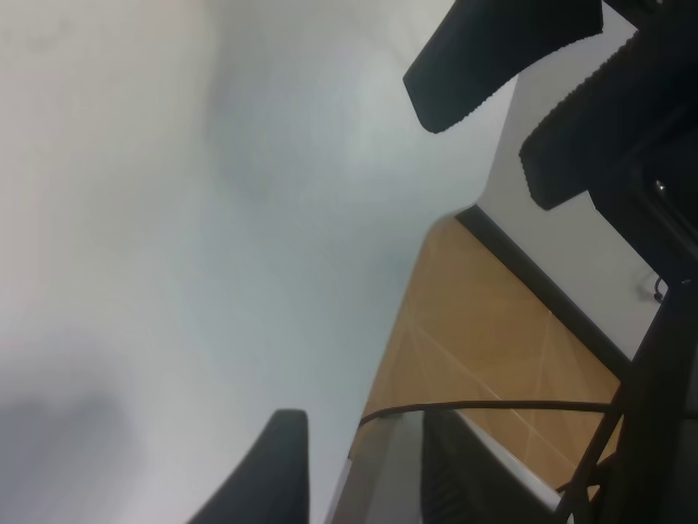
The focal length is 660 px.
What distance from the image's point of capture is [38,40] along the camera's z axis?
199 mm

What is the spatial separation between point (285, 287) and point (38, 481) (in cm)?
9.6

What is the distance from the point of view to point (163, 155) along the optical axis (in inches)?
8.38

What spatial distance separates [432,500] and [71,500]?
9.7cm

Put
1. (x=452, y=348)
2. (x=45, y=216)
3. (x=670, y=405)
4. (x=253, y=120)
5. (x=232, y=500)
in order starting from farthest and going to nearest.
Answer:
(x=452, y=348) → (x=670, y=405) → (x=253, y=120) → (x=45, y=216) → (x=232, y=500)

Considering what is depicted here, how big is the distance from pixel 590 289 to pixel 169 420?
1554 millimetres

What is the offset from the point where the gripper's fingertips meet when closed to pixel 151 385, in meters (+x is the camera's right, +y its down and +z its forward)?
(-0.060, 0.003, 0.061)

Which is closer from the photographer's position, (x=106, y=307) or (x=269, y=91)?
(x=106, y=307)

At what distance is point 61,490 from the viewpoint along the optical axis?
0.159 metres

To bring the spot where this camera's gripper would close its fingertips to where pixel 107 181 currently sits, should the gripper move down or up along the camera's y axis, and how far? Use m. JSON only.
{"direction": "up", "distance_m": 0.055}

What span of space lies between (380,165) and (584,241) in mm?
1318

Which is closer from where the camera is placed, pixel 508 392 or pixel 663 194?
pixel 663 194

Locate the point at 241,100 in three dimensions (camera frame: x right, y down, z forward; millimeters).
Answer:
(-41, -60, 242)

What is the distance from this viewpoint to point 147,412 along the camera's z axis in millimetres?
182

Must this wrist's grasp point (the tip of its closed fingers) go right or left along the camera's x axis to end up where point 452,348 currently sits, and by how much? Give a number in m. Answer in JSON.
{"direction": "right", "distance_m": 0.204}

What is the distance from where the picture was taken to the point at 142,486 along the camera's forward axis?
175 millimetres

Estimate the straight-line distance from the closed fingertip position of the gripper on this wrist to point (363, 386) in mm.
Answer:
111

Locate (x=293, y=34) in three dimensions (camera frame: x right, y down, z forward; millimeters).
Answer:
(-25, -95, 273)

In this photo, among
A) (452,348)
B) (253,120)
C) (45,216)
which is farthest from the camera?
(452,348)

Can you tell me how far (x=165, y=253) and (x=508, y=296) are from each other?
1465mm

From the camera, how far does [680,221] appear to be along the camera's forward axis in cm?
36.5

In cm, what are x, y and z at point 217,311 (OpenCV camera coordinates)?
(-4.3, 1.4, 20.6)

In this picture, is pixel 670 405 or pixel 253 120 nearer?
pixel 253 120

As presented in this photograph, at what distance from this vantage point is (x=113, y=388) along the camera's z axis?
0.178m

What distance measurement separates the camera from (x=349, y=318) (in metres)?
0.240

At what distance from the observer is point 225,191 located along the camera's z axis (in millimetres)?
223

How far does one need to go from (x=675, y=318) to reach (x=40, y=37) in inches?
13.58
